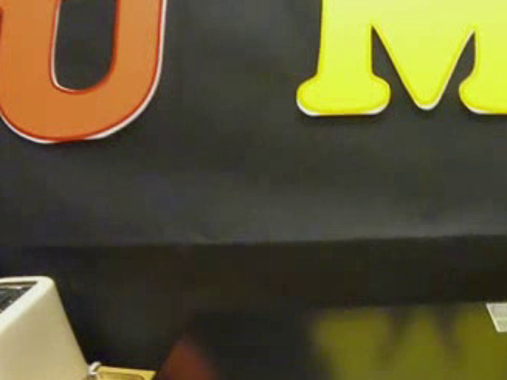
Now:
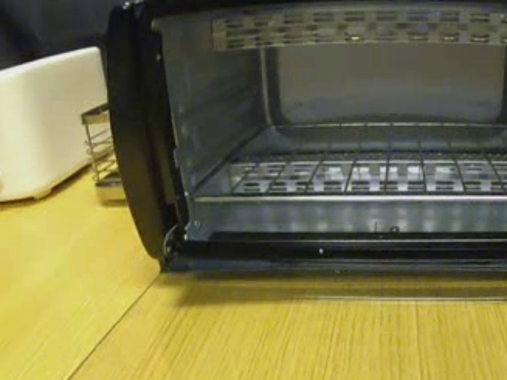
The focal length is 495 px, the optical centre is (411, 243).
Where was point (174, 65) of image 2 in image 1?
out of view
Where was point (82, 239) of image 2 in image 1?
out of view
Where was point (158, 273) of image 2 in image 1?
out of view
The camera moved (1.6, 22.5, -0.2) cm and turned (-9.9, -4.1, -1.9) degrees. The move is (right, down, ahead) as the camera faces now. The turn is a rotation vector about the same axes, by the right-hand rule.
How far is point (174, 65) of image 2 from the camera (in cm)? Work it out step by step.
In image 1: out of view, so can't triangulate
Depth by eye ≈ 24.3 cm
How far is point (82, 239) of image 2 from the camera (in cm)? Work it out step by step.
In image 1: out of view, so can't triangulate
Depth by eye ≈ 34.9 cm
